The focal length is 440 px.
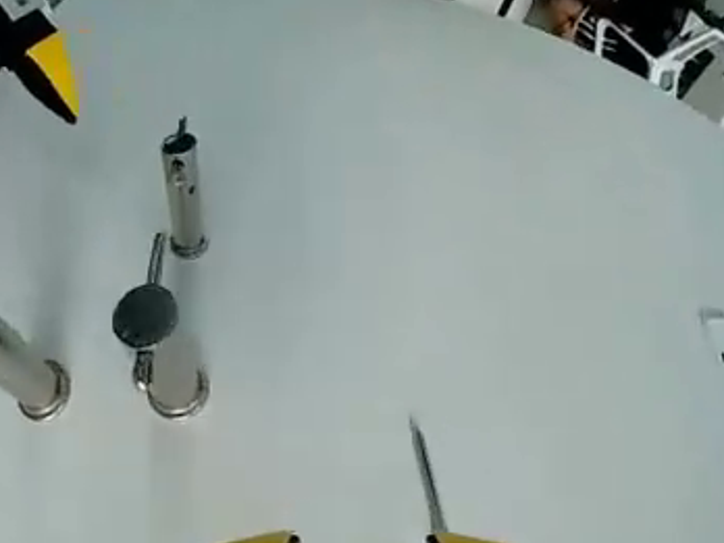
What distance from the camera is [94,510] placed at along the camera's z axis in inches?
4.84

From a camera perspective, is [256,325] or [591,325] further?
[591,325]

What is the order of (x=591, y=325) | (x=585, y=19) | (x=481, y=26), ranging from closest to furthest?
(x=591, y=325), (x=481, y=26), (x=585, y=19)

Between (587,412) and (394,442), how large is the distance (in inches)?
4.29

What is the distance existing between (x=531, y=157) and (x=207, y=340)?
0.261m

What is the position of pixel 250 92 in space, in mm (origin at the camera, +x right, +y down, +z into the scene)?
(-72, -123, 273)

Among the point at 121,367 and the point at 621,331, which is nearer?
the point at 121,367

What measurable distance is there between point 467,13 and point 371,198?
1.270 ft

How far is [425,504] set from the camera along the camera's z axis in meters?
0.156

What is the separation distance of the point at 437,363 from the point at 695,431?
195 mm

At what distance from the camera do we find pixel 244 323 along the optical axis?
18.1 centimetres

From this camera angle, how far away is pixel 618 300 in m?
0.250

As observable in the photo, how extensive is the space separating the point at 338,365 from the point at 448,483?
6.8 cm

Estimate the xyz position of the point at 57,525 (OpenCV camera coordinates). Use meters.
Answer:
(-0.115, 0.091, 0.115)

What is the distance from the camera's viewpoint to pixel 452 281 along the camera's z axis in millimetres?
221

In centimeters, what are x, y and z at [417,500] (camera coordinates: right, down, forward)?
(2.3, 8.9, 15.6)

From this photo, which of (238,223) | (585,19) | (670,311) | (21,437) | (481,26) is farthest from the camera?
(585,19)

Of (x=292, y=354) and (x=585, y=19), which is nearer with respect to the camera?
(x=292, y=354)

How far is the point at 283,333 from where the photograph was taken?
0.600 ft

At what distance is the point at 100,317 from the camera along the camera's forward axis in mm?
166

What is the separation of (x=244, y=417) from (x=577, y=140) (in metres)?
0.352

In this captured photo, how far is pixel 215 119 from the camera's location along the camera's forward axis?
0.823 ft

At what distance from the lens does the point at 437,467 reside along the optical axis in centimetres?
16.6
